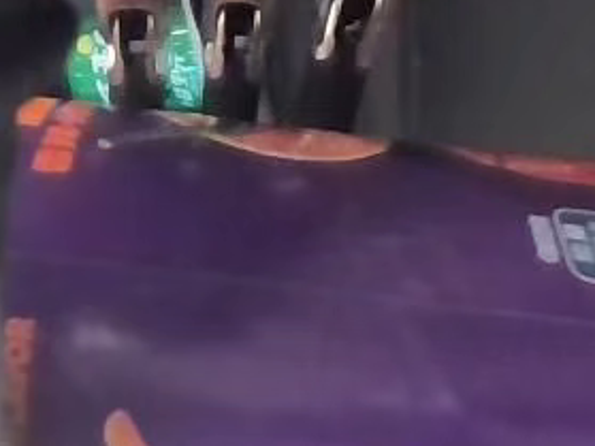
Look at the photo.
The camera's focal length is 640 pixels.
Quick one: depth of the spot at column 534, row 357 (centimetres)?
9.6
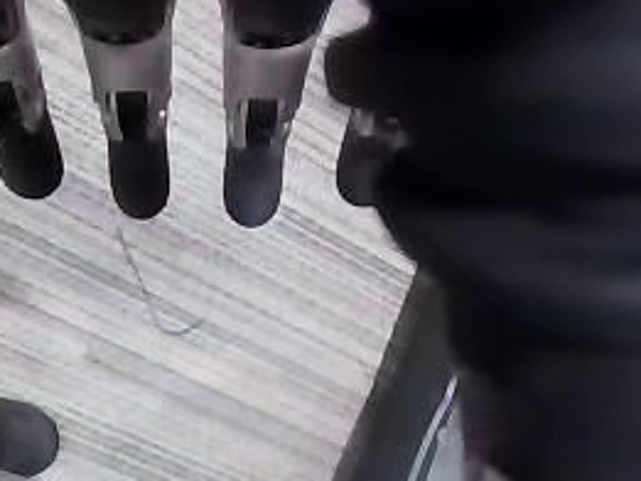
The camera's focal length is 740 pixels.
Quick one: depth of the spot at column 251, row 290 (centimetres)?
62.2
